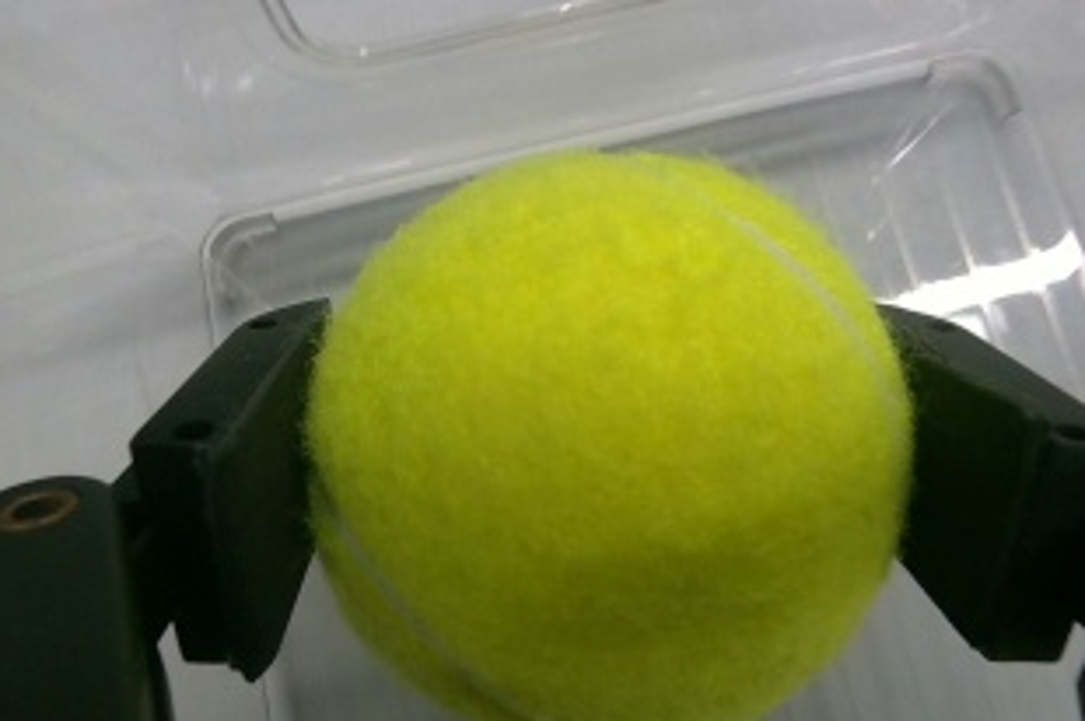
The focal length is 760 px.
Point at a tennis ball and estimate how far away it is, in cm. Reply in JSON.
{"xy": [607, 421], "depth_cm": 7.4}
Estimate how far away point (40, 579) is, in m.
0.065
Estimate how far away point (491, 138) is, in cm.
14.1
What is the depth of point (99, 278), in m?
0.145
